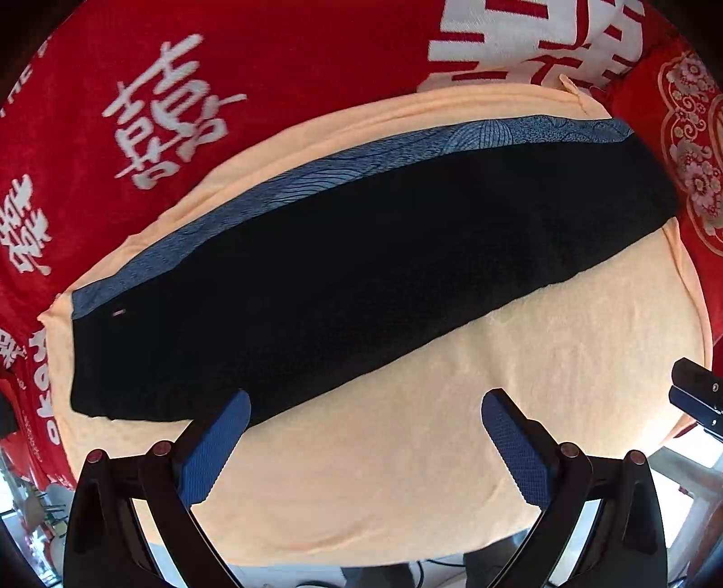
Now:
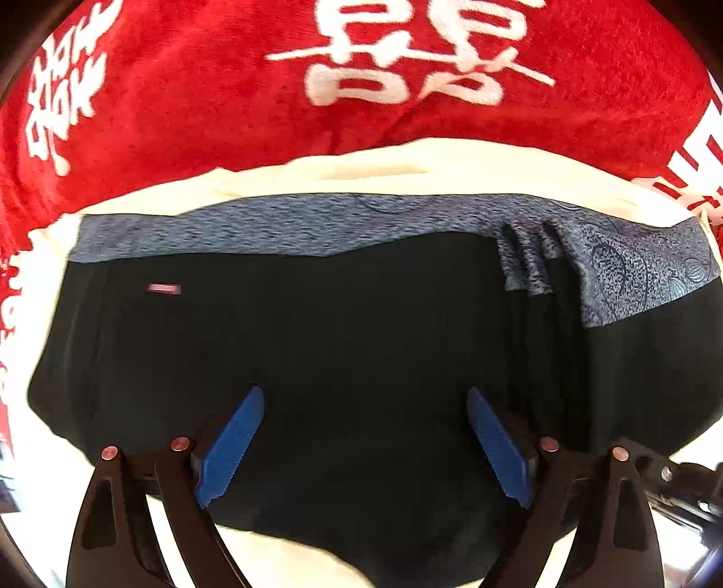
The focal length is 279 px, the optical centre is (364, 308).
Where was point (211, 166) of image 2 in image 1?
[126, 234]
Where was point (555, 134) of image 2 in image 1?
[277, 117]
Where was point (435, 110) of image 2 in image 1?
[200, 157]
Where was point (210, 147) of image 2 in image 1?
[120, 226]
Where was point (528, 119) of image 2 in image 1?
[251, 124]
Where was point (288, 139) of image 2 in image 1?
[150, 207]
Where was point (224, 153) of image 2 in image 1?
[128, 225]
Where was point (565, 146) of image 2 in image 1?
[294, 116]
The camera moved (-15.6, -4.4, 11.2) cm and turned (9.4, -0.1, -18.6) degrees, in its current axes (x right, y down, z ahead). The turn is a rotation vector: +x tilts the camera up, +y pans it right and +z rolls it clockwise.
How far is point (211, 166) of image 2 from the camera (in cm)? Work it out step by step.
In image 1: (126, 234)
Lens distortion: too large to triangulate
Depth by eye: about 15.9 cm
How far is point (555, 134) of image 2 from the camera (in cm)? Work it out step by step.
In image 1: (277, 117)
Lens distortion: too large to triangulate
Depth by eye: about 12.9 cm
